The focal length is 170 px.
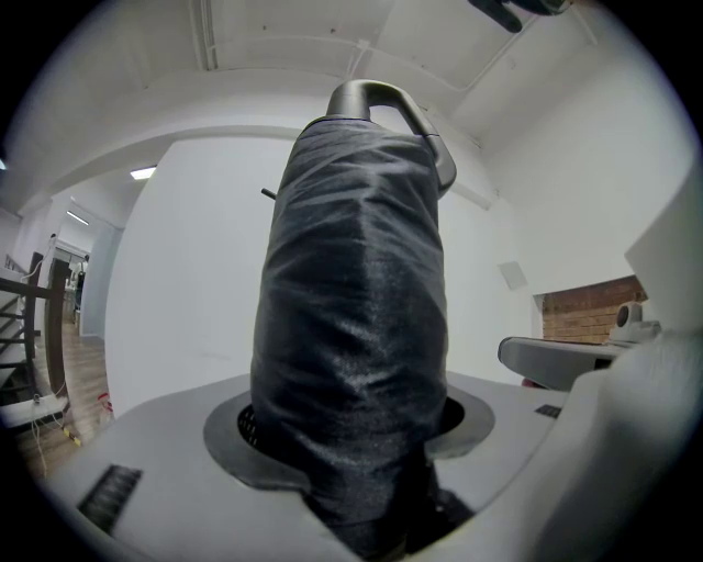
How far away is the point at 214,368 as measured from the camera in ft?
1.564

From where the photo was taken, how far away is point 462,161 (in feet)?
3.742

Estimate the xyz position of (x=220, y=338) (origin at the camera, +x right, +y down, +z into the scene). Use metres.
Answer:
(-0.496, 0.218, 0.506)

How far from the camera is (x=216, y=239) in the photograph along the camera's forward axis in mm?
570

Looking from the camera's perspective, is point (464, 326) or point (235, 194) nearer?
point (235, 194)

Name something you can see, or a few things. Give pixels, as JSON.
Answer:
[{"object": "umbrella", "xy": [352, 307]}]

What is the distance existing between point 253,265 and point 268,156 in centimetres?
62.8

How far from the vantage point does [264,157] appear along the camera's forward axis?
707 mm

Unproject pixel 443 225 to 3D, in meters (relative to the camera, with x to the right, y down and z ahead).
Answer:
(0.559, -0.341, 0.922)

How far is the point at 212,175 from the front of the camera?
0.615 meters

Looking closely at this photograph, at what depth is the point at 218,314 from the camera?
521 mm

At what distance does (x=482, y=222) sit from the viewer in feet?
3.594

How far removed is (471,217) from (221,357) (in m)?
1.687

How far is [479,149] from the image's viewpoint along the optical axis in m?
1.362

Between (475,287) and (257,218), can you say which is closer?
(257,218)

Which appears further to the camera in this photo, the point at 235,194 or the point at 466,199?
the point at 466,199

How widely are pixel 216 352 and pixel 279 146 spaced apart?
107.4 cm

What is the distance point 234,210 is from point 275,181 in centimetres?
23.7
